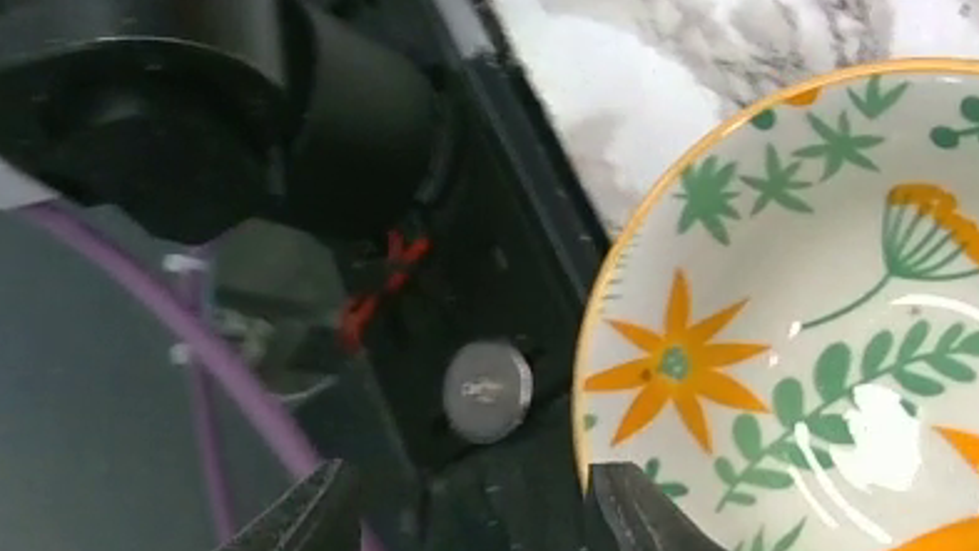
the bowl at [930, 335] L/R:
right
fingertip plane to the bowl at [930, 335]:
0.06 meters
